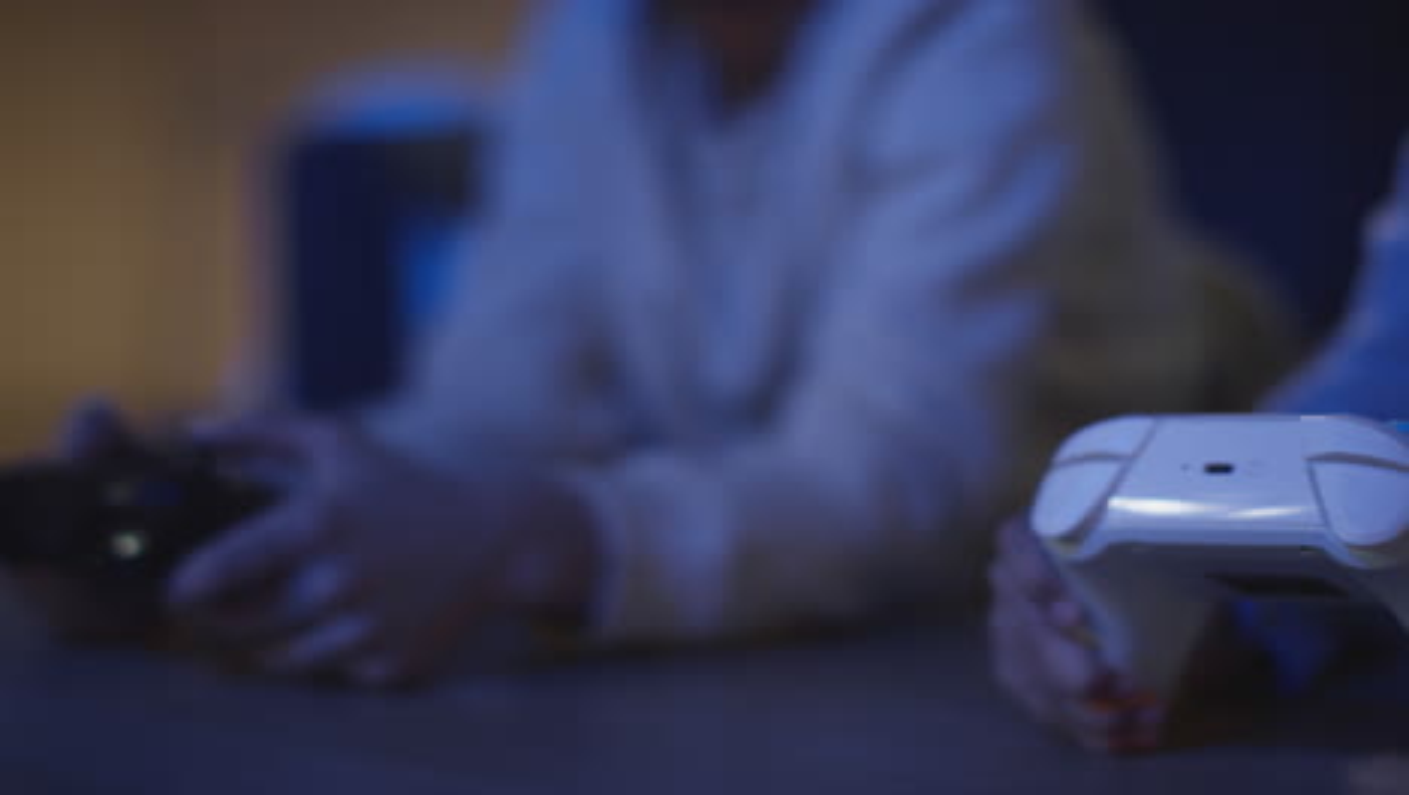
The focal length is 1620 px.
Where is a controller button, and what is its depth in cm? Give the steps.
Location: (1109, 438)
Edges: (1058, 453), (1154, 426)
Apparent size = sqrt((1154 - 1058)^2 + (453 - 426)^2) = 100 px
Physical size ≈ 2.7 cm
Distance = focal length * physical size / apparent size = 1620 * 2.7 / 100 = 43.7 cm
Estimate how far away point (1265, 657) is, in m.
0.55
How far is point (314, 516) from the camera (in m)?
0.58
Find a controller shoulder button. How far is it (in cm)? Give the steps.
Location: (1073, 498)
Edges: (1040, 534), (1109, 462)
Apparent size = sqrt((1109 - 1040)^2 + (534 - 462)^2) = 100 px
Physical size ≈ 2.7 cm
Distance = focal length * physical size / apparent size = 1620 * 2.7 / 100 = 43.7 cm
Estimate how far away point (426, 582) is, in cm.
59.5
